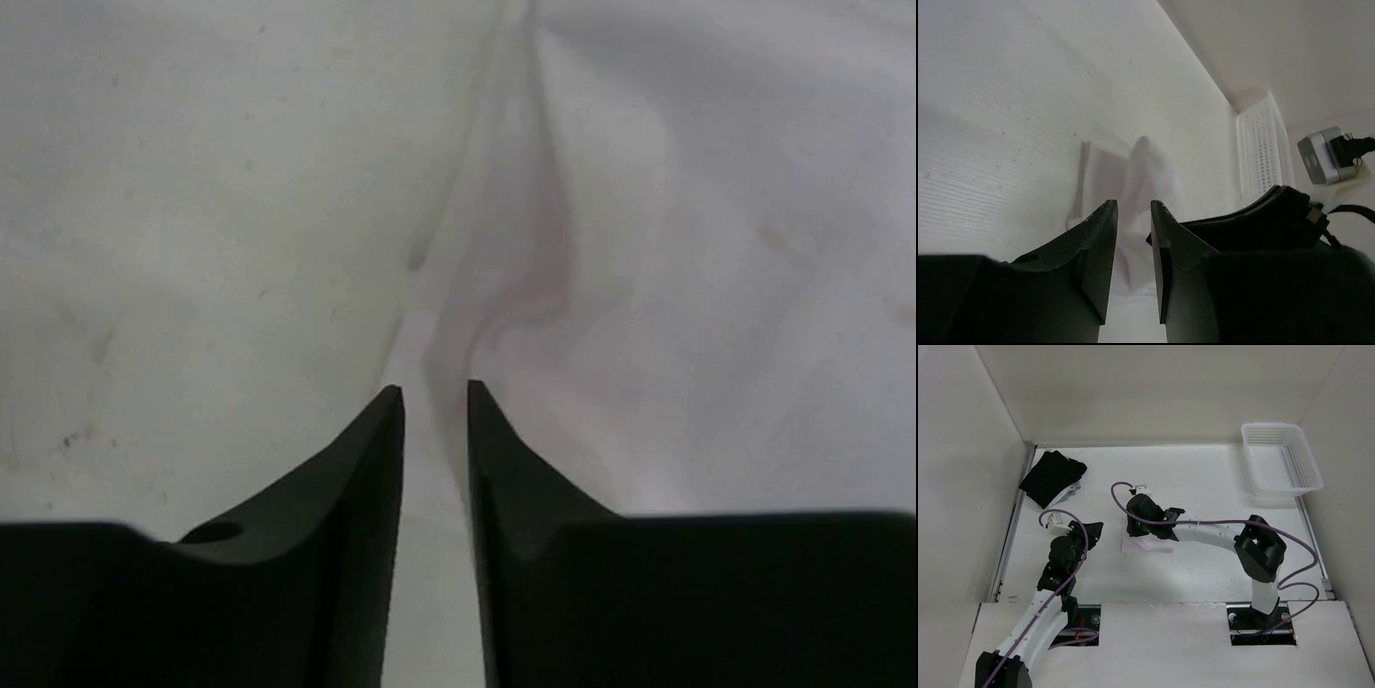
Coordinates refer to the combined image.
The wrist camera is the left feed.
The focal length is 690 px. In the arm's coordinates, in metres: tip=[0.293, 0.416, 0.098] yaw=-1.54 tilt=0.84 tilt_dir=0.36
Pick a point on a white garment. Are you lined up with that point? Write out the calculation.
White garment: pixel (732, 235)
Spot straight below the gripper: (520, 350)
Gap right in the picture: about 0.061 m
Gap up in the picture: about 0.035 m
Picture right, in the arm's axes = (cos(yaw), sin(yaw)) = (cos(-1.54), sin(-1.54)) = (0.031, -1.000)
Picture up, in the arm's axes = (-sin(yaw), cos(yaw)) = (1.000, 0.031)
Move = gap right * picture right + gap up * picture up = 0.061 * (0.031, -1.000) + 0.035 * (1.000, 0.031) = (0.037, -0.060) m
New position = tip + move = (0.293, 0.416) + (0.037, -0.060) = (0.330, 0.356) m
Distance to move = sqrt(0.037^2 + (-0.060)^2) = 0.070 m
Lined up (within 0.02 m)? 0.070 >= 0.02, so no
